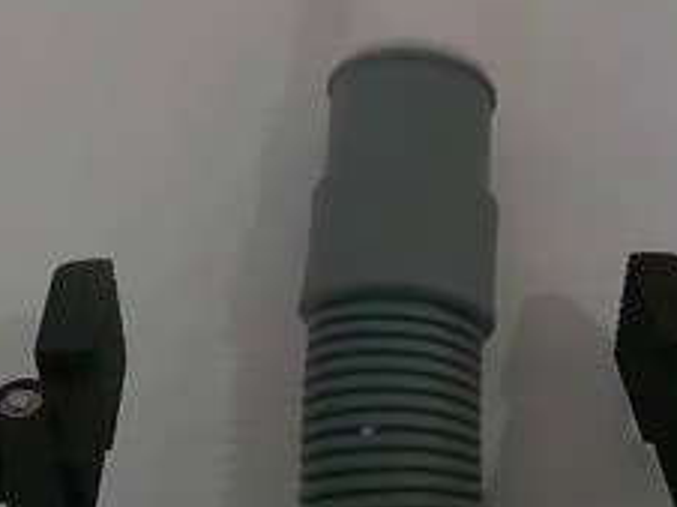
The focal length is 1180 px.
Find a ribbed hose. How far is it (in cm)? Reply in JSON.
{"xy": [387, 442], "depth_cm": 14.1}
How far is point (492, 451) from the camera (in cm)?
17.6
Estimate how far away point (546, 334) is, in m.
0.18
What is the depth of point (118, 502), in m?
0.18
